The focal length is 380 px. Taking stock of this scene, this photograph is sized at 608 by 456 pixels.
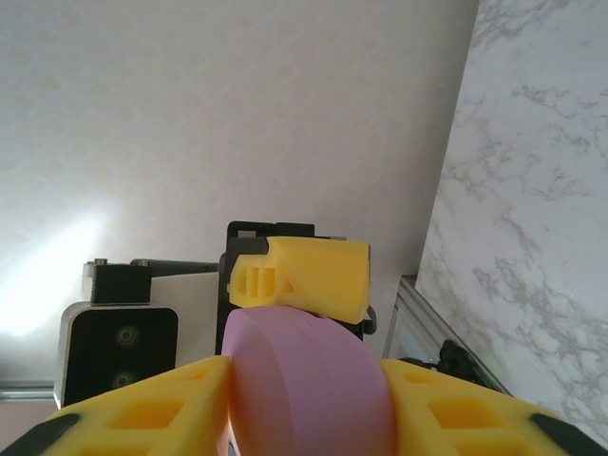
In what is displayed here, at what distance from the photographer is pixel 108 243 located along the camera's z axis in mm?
685

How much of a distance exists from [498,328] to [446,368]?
0.408ft

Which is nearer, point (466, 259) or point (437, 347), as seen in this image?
point (466, 259)

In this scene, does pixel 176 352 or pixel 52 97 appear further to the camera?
pixel 52 97

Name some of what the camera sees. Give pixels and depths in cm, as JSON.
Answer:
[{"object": "round pink charging case", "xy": [304, 389], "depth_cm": 6.8}]

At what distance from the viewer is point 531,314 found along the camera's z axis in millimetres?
457

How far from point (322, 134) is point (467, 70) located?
0.27 meters

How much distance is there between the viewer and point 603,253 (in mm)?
371

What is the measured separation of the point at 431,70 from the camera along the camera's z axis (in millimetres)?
694

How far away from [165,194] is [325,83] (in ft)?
1.14

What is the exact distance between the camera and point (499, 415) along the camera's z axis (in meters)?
0.06

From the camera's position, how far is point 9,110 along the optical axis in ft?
1.96

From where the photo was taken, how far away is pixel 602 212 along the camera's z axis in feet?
1.23

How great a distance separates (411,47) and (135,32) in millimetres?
472

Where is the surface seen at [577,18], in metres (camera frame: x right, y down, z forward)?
(0.310, -0.241, 0.423)

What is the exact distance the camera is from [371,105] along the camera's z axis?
2.282 ft

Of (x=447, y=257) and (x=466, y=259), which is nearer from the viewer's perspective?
(x=466, y=259)

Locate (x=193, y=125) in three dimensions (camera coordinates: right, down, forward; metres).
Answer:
(-0.191, -0.181, 0.645)
